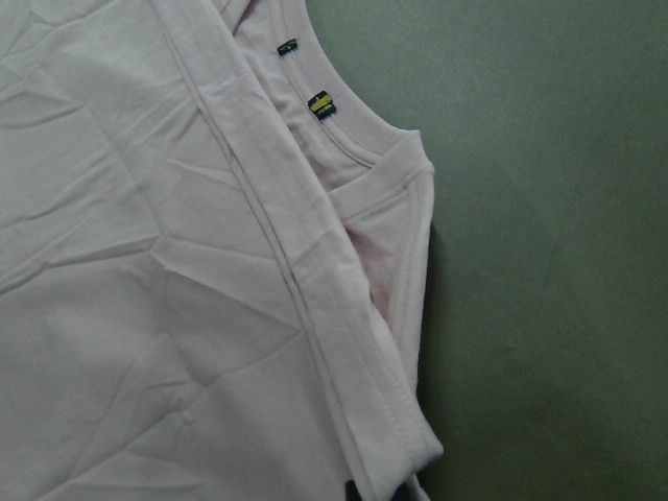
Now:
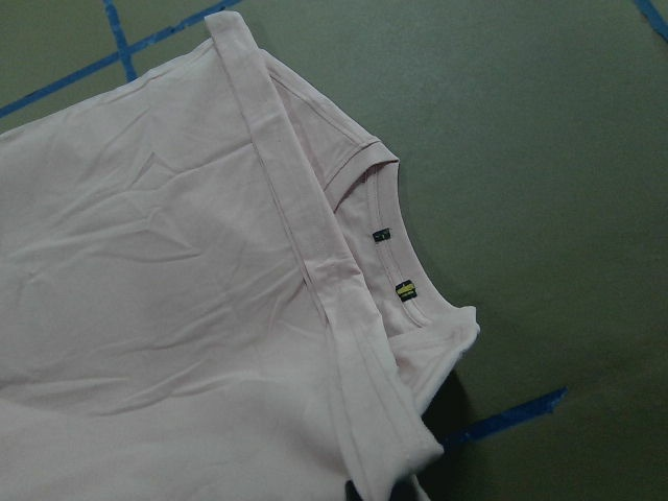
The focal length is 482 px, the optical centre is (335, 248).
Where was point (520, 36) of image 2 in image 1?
out of view
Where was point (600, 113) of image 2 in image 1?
out of view
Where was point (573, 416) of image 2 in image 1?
out of view
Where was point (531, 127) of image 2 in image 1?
out of view
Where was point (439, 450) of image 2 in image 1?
moved
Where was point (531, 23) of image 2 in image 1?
out of view
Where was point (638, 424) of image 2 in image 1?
out of view
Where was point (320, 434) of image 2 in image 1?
out of view
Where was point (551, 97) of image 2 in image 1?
out of view
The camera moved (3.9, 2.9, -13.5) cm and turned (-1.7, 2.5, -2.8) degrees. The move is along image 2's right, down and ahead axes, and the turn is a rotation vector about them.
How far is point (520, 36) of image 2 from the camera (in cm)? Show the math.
Match in image 1: out of view, so can't triangulate
Depth ≈ 37.2 cm
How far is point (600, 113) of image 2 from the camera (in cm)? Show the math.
Match in image 1: out of view, so can't triangulate
Depth ≈ 34.6 cm
